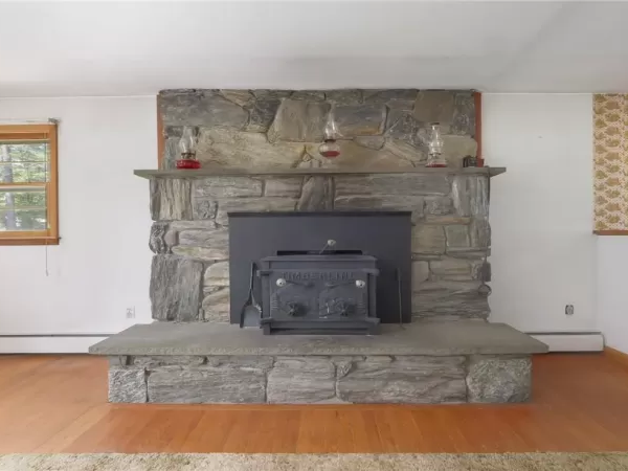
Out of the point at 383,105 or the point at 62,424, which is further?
the point at 383,105

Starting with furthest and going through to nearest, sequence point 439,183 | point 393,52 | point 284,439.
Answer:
point 439,183 > point 393,52 > point 284,439

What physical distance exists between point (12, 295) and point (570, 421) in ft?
13.2

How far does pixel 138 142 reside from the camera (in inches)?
134

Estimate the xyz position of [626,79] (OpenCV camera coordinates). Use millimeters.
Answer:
(2270, -1136, 2962)

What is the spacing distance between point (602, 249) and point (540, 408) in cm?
163

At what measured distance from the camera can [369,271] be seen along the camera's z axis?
8.45 ft

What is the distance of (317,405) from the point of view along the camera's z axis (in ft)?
7.83

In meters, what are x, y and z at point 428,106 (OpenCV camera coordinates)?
(0.87, -0.97, 3.12)

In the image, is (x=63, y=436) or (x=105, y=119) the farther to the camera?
(x=105, y=119)

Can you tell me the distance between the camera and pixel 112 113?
134 inches

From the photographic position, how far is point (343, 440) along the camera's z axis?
6.47 ft

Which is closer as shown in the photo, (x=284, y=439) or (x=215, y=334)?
(x=284, y=439)

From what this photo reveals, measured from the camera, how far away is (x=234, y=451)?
74.8 inches

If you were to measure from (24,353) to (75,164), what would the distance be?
1576 mm

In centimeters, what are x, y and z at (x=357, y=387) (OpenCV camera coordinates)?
(25, 87, 239)

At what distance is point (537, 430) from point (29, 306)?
3710 millimetres

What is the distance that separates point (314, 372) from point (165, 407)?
0.87 meters

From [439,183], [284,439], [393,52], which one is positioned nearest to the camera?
[284,439]

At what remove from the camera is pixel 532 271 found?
328 centimetres

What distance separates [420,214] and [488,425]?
1.47m

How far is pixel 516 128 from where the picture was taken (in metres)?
3.27

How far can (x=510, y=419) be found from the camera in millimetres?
2166
